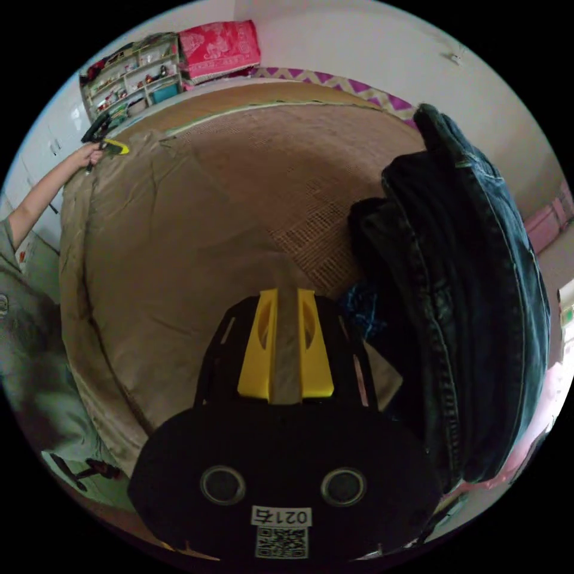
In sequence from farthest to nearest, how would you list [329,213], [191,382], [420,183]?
[329,213] → [191,382] → [420,183]

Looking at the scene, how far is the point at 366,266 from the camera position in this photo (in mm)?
204

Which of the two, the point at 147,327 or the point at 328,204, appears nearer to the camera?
the point at 147,327

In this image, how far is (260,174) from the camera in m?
0.28

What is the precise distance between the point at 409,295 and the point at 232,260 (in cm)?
19.9

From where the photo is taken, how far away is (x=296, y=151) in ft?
1.04

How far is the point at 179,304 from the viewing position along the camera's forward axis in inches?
6.86

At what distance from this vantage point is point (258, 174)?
27.4 centimetres

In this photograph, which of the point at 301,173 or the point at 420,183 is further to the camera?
the point at 301,173

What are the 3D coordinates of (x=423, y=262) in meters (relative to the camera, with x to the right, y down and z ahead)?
(0.116, -0.025, 0.116)

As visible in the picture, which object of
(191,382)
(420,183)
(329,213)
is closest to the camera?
(420,183)

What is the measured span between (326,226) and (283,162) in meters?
0.19

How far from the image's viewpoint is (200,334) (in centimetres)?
16.7

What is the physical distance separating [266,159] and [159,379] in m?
0.42

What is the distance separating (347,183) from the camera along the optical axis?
0.973ft

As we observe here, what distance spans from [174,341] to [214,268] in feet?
0.33

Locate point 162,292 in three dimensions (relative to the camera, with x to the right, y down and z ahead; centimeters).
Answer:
(-15.8, 0.2, 17.6)

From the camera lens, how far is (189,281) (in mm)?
184

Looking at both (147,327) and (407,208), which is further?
(147,327)

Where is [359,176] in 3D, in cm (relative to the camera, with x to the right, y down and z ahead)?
(16.2, -26.1, 31.3)

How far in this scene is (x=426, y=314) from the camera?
0.12 metres

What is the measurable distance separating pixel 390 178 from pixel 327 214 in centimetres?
14.2

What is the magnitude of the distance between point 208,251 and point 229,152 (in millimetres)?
284
